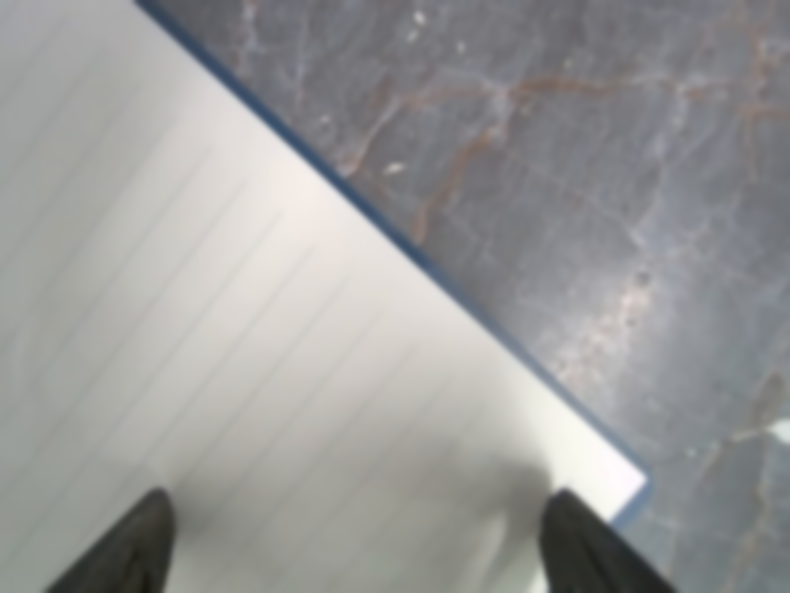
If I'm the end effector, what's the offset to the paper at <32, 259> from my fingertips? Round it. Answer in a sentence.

The end effector reaches the paper at <32, 259> with its fingertips after moving 7 cm to the left, 4 cm up and 2 cm forward.

